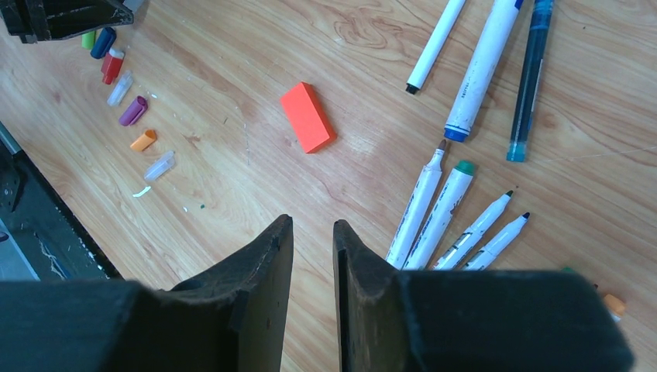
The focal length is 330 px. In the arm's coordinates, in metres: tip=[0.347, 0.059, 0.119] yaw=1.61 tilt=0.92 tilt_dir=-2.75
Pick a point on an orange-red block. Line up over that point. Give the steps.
Orange-red block: pixel (302, 106)
Going straight down, the gripper lands at: (378, 204)
Gap right in the image ~ -0.055 m
Gap up in the image ~ 0.073 m
Image right, in the arm's axes = (cos(yaw), sin(yaw)) = (cos(1.61), sin(1.61)) = (-0.039, 0.999)
Image up, in the arm's axes = (-sin(yaw), cos(yaw)) = (-0.999, -0.039)
Move = gap right * image right + gap up * image up = -0.055 * (-0.039, 0.999) + 0.073 * (-0.999, -0.039) = (-0.071, -0.058) m
Goal = tip + move = (0.347, 0.059) + (-0.071, -0.058) = (0.276, 0.001) m
Length of the move = sqrt((-0.071)**2 + (-0.058)**2) = 0.092 m
Lined up already (within 0.02 m)? 0.092 >= 0.02, so no
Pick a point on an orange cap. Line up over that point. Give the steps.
Orange cap: pixel (146, 139)
Going straight down, the gripper lands at: (378, 204)
Gap right in the image ~ -0.249 m
Gap up in the image ~ 0.060 m
Image right, in the arm's axes = (cos(yaw), sin(yaw)) = (cos(1.61), sin(1.61)) = (-0.039, 0.999)
Image up, in the arm's axes = (-sin(yaw), cos(yaw)) = (-0.999, -0.039)
Move = gap right * image right + gap up * image up = -0.249 * (-0.039, 0.999) + 0.060 * (-0.999, -0.039) = (-0.050, -0.251) m
Goal = tip + move = (0.347, 0.059) + (-0.050, -0.251) = (0.297, -0.192) m
Length of the move = sqrt((-0.050)**2 + (-0.251)**2) = 0.256 m
Lined up already (within 0.02 m)? 0.256 >= 0.02, so no
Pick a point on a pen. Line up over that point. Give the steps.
Pen: pixel (539, 26)
Going straight down, the gripper lands at: (378, 204)
Gap right in the image ~ 0.099 m
Gap up in the image ~ 0.104 m
Image right, in the arm's axes = (cos(yaw), sin(yaw)) = (cos(1.61), sin(1.61)) = (-0.039, 0.999)
Image up, in the arm's axes = (-sin(yaw), cos(yaw)) = (-0.999, -0.039)
Move = gap right * image right + gap up * image up = 0.099 * (-0.039, 0.999) + 0.104 * (-0.999, -0.039) = (-0.108, 0.095) m
Goal = tip + move = (0.347, 0.059) + (-0.108, 0.095) = (0.239, 0.154) m
Length of the move = sqrt((-0.108)**2 + 0.095**2) = 0.144 m
Lined up already (within 0.02 m)? 0.144 >= 0.02, so no
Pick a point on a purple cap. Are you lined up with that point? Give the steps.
Purple cap: pixel (138, 108)
Going straight down, the gripper lands at: (378, 204)
Gap right in the image ~ -0.260 m
Gap up in the image ~ 0.093 m
Image right, in the arm's axes = (cos(yaw), sin(yaw)) = (cos(1.61), sin(1.61)) = (-0.039, 0.999)
Image up, in the arm's axes = (-sin(yaw), cos(yaw)) = (-0.999, -0.039)
Move = gap right * image right + gap up * image up = -0.260 * (-0.039, 0.999) + 0.093 * (-0.999, -0.039) = (-0.083, -0.263) m
Goal = tip + move = (0.347, 0.059) + (-0.083, -0.263) = (0.264, -0.204) m
Length of the move = sqrt((-0.083)**2 + (-0.263)**2) = 0.276 m
Lined up (within 0.02 m)? 0.276 >= 0.02, so no
